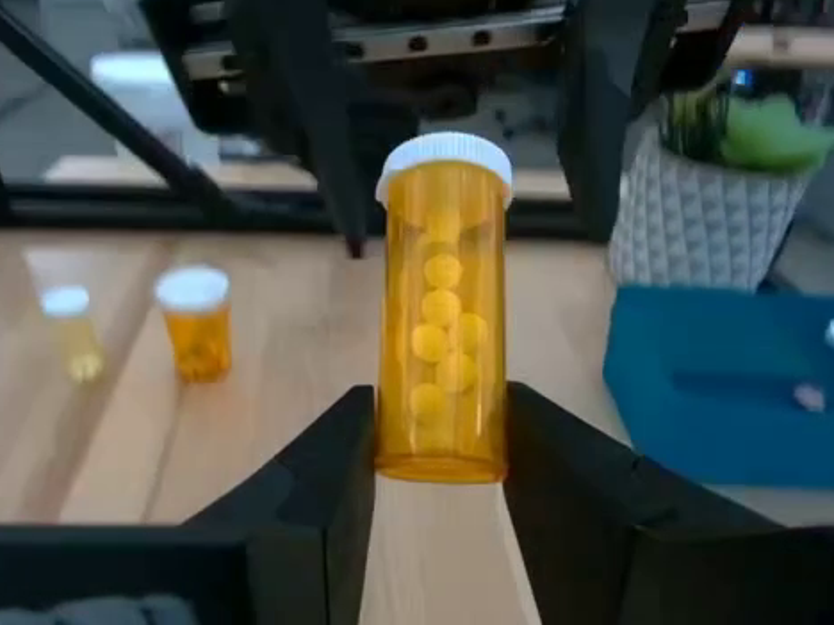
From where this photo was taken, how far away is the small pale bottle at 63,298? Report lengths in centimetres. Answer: 35.6 centimetres
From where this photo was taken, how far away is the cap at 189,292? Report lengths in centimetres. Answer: 36.3 centimetres
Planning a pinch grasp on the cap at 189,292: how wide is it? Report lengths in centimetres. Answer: 4.5 centimetres
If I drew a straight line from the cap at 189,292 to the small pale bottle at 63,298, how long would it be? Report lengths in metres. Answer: 0.077 metres
